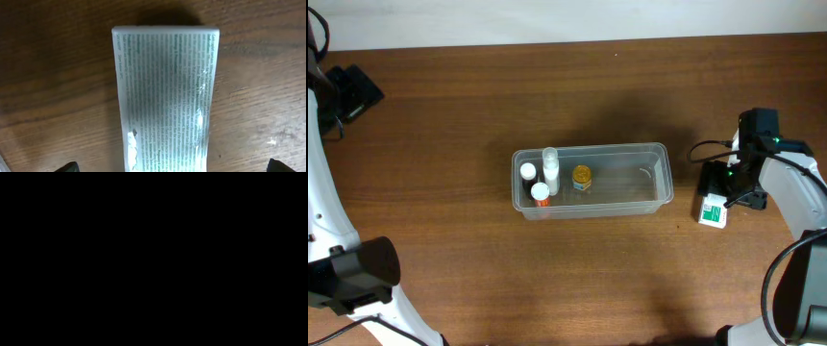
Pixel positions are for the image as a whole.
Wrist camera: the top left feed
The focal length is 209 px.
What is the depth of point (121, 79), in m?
0.104
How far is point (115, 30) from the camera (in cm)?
9.7
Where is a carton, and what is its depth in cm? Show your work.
Position in the image: (164, 98)
Endpoints: (121, 119), (209, 119)
Apparent span = 209 - 121 = 88 px
Physical span ≈ 4.7 cm
Depth = focal length · physical span / apparent span = 209 · 4.7 / 88 = 11.2 cm
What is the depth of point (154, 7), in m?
0.122
